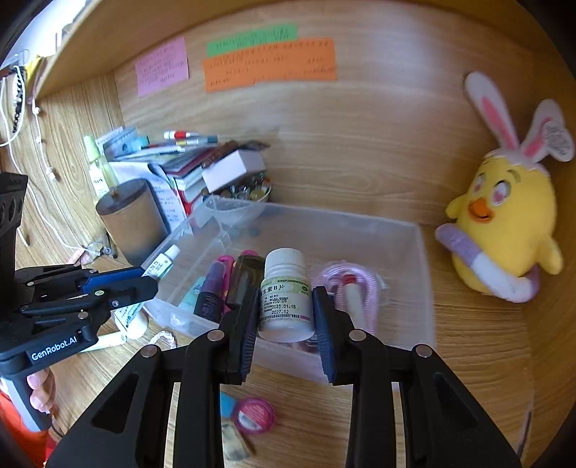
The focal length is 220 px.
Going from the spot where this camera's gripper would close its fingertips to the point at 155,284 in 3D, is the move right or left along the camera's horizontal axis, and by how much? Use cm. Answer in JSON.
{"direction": "left", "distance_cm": 9.8}

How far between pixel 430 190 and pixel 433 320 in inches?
9.19

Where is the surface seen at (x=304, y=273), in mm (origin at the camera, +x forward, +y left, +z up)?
(121, -12, -19)

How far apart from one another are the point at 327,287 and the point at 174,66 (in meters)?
0.423

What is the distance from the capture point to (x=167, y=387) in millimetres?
61

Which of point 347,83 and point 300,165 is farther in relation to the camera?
point 300,165

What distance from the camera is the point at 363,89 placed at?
0.228 meters

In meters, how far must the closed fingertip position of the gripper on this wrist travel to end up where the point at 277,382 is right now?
0.100

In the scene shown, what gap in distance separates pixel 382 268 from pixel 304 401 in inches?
6.94

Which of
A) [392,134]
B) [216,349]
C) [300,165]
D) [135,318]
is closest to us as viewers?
[216,349]

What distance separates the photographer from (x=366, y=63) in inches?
7.95

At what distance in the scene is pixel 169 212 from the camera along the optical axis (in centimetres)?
33.0

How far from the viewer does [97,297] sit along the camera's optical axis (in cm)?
9.6

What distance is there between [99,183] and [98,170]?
0.068 feet

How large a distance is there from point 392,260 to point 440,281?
79 mm

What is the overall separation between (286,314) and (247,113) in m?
0.310

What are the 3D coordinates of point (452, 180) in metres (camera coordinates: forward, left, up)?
(0.252, -0.251, 0.088)

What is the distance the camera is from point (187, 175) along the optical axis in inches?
11.50

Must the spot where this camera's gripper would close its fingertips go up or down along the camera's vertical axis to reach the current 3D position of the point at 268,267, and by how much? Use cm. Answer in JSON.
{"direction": "up", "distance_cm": 2.1}

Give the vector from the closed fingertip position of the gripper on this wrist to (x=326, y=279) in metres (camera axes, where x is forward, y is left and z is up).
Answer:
(0.084, -0.041, -0.002)

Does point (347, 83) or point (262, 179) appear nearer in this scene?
point (347, 83)

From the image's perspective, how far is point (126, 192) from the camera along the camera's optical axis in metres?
0.248

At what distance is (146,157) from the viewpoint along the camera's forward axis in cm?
26.3

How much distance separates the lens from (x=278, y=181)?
0.359 meters

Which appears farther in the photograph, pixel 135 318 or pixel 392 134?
pixel 392 134

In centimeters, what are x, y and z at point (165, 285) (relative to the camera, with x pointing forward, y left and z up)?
(21.6, 12.9, -5.0)

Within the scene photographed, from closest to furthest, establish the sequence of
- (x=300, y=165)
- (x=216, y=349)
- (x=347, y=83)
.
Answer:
(x=216, y=349) → (x=347, y=83) → (x=300, y=165)
